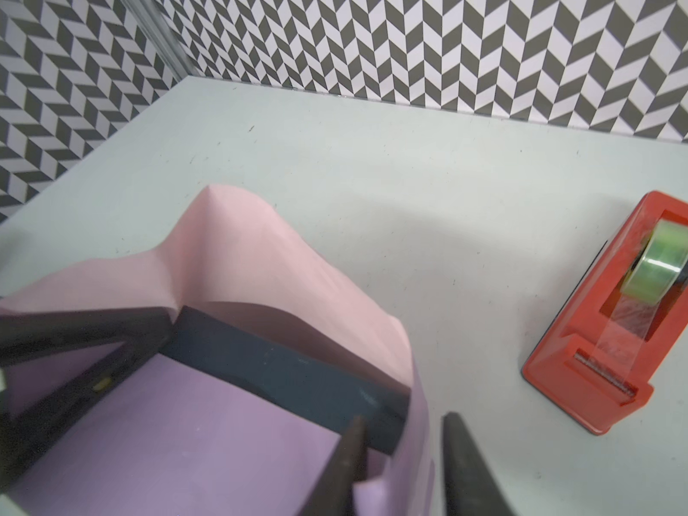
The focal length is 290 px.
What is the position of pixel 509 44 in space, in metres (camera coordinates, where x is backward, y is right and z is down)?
(-0.318, 0.195, -0.236)

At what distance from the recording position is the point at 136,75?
62.2 centimetres

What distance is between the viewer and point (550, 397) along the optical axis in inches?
7.02

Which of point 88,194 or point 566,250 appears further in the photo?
point 88,194

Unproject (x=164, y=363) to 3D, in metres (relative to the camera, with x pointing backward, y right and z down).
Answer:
(-0.128, -0.070, 0.040)

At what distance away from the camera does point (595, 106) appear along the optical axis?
30.2cm

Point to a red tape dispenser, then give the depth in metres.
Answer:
(624, 321), 0.142 metres

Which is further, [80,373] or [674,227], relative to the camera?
[674,227]

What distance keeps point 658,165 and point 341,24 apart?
430 millimetres

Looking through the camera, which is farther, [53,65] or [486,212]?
[53,65]

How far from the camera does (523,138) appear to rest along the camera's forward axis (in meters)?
0.338

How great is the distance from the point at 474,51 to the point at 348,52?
0.185 metres

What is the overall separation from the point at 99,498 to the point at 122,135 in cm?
61.2

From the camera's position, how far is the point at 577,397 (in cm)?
15.6

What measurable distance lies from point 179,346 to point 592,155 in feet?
1.373

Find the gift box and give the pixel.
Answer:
(293,366)

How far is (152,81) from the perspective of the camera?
2.117 ft

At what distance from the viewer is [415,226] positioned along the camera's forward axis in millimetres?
303

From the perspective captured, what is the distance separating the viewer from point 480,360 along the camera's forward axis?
212 millimetres
